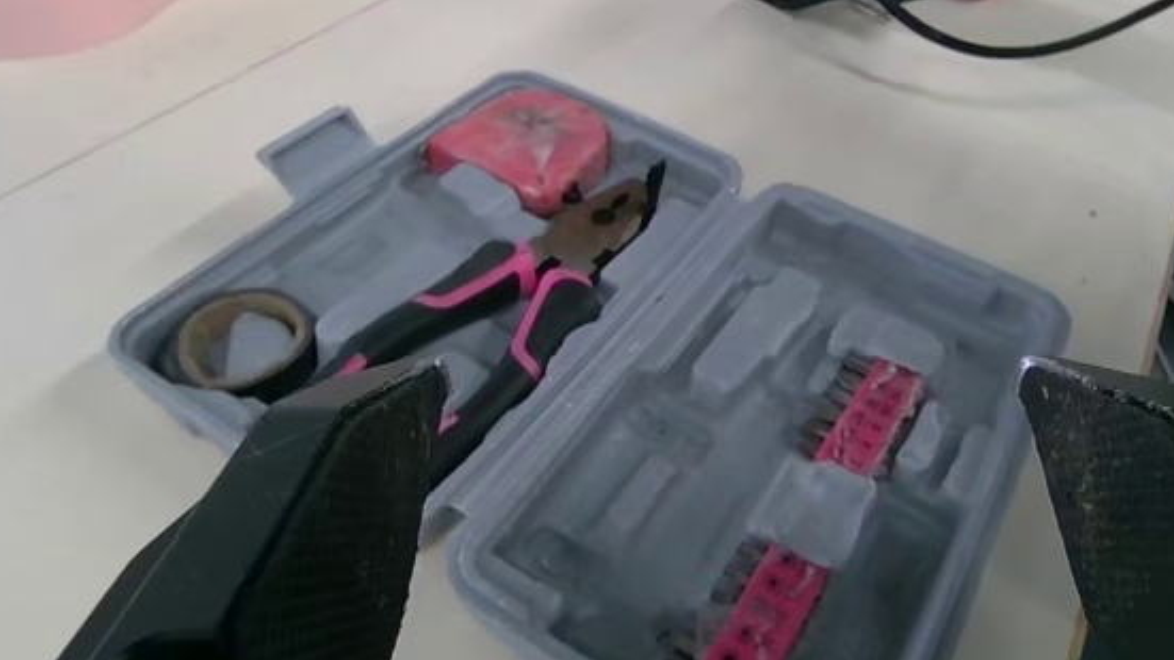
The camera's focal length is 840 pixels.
How wide does the hand have to open to take the tape roll (m)? No need to be exact. Answer in JSON.
Answer: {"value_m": 0.04}
For this image, determine the depth of the tape roll. Give it in m. No need to be exact. Answer in JSON.
Answer: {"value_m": 0.25}
Tell me the distance from the camera to the tool case. Give it in m. No need to be exact. Answer in JSON.
Answer: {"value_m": 0.23}
